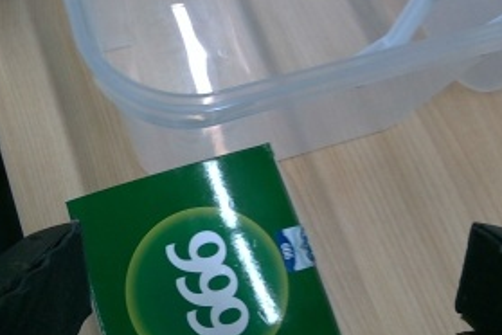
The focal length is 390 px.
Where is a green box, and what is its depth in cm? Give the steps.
Position in the image: (215, 314)
Edge pixels: (101, 325), (312, 261)
Span in pixels = sqrt((312 - 101)^2 + (325 - 261)^2) = 220 px
True span ≈ 7.4 cm
Distance from the camera = focal length * true span / span in pixels = 390 * 7.4 / 220 = 13.1 cm
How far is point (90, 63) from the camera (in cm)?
12.2
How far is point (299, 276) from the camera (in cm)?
13.6
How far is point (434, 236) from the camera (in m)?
0.232
